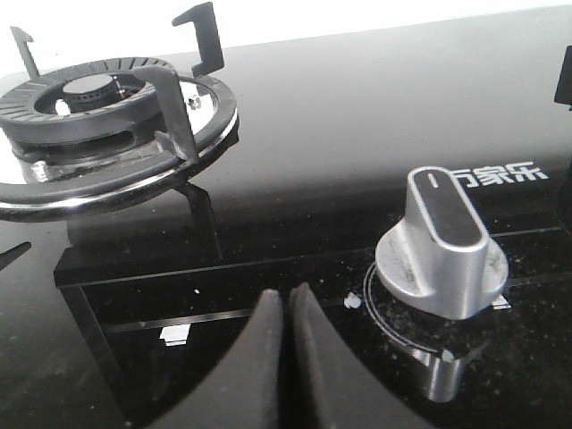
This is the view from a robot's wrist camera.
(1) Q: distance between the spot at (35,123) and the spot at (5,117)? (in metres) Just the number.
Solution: 0.035
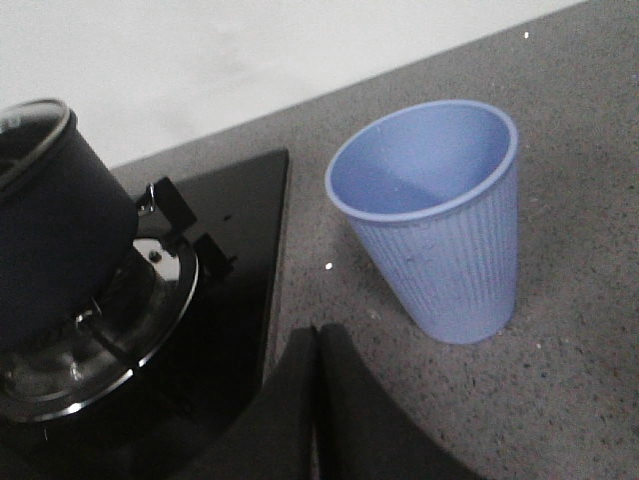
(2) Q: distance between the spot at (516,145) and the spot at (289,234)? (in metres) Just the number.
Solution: 0.226
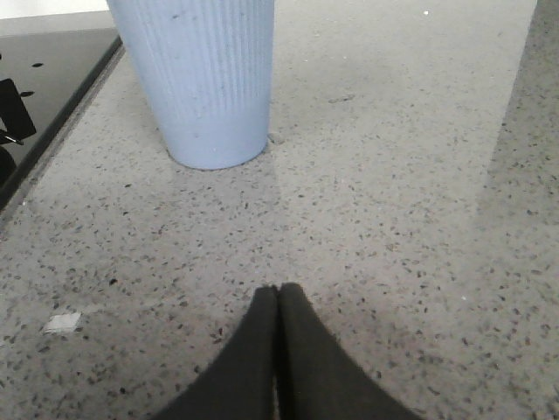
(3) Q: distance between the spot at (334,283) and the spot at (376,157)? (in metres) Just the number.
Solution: 0.092
